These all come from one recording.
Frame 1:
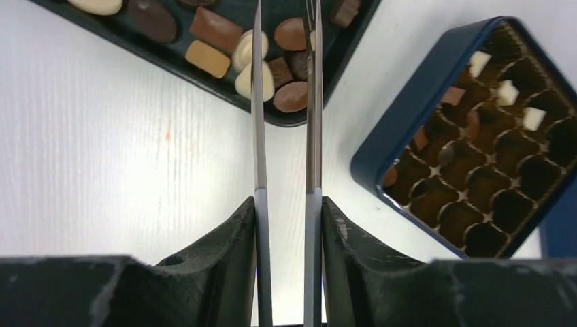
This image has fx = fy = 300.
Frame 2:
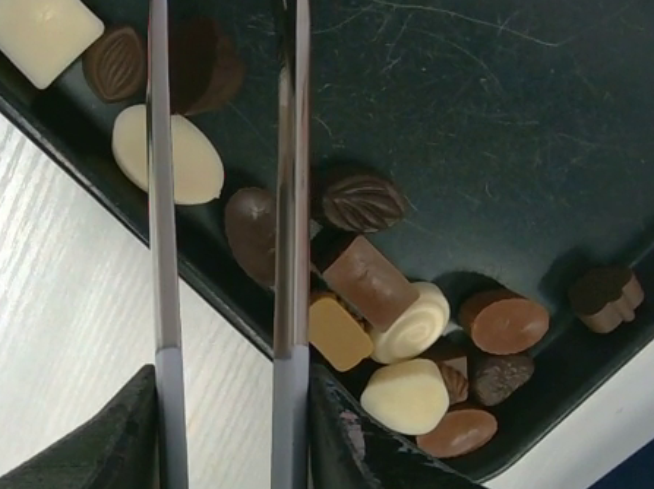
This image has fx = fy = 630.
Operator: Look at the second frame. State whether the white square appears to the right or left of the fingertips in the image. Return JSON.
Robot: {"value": "left"}
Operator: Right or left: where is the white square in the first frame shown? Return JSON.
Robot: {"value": "right"}
